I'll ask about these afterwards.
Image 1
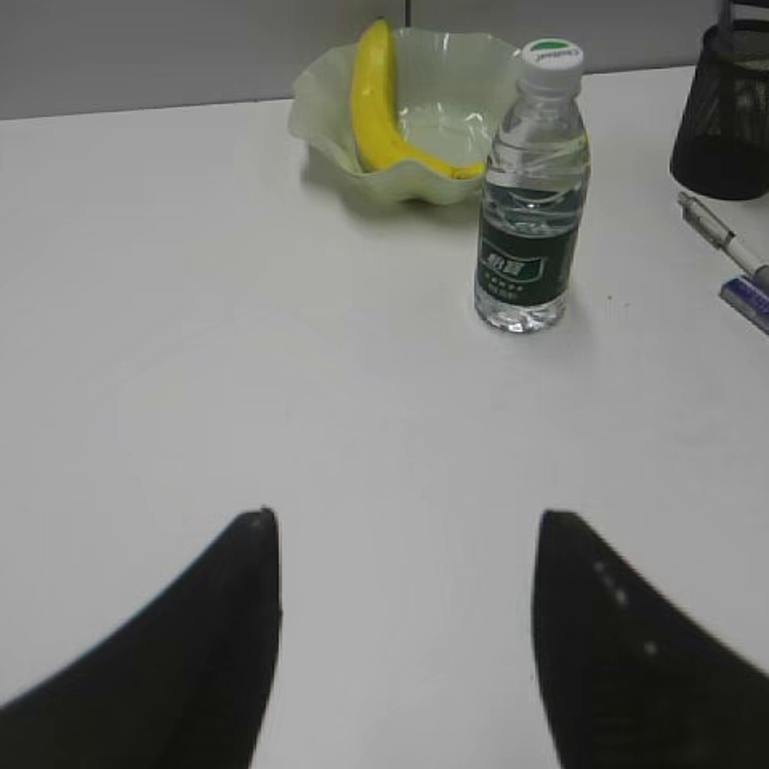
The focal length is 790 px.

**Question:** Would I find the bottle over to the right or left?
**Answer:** Right

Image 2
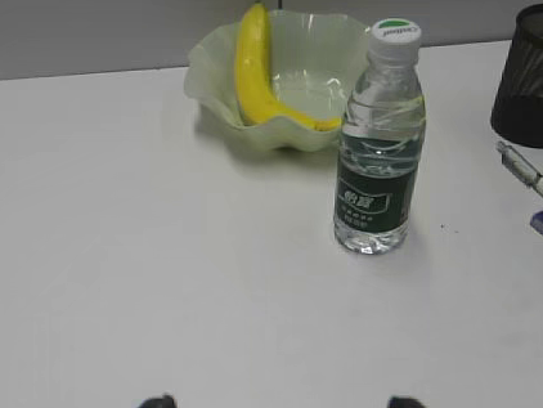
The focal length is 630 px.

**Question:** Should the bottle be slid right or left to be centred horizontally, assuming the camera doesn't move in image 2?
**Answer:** Left

